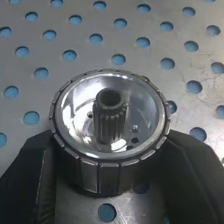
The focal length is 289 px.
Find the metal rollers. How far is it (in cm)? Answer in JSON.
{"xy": [108, 129], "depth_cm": 9.1}
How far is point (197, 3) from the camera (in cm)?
14.0
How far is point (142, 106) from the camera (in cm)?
10.2
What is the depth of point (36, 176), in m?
0.082
